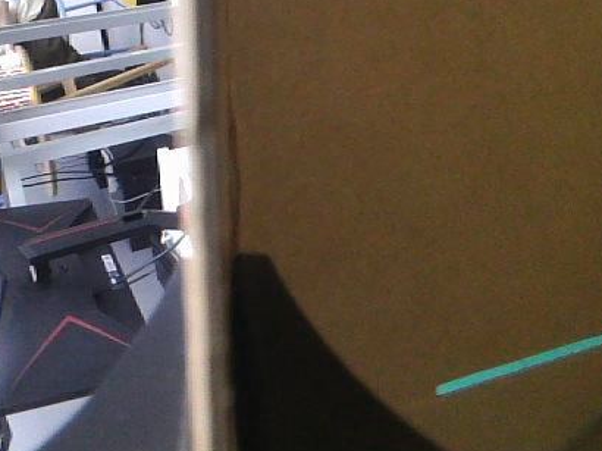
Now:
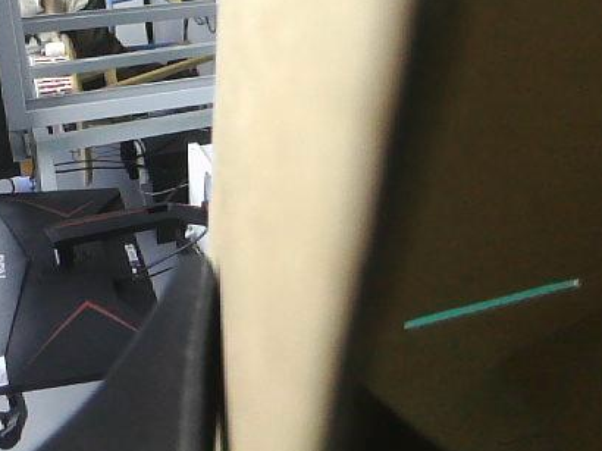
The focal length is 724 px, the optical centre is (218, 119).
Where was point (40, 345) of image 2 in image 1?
[23, 365]
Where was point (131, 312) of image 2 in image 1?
[114, 323]
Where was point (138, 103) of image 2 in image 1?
[101, 112]
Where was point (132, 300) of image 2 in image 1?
[114, 311]
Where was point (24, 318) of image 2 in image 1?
[4, 338]
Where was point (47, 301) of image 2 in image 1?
[27, 319]
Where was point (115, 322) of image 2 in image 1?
[98, 335]
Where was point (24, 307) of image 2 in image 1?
[3, 328]
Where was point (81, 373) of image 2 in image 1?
[67, 390]
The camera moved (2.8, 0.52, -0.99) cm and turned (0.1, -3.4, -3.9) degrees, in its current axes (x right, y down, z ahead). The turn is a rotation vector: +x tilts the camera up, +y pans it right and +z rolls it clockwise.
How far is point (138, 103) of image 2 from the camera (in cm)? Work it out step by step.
In image 1: (101, 112)
Lens distortion: small
Without the rotation = (101, 112) rotated by (-0.1, 3.4, 3.9) degrees = (145, 107)
Parallax in x = 145 - 138 = 7 px, too small to triangulate
Depth: about 198.1 cm
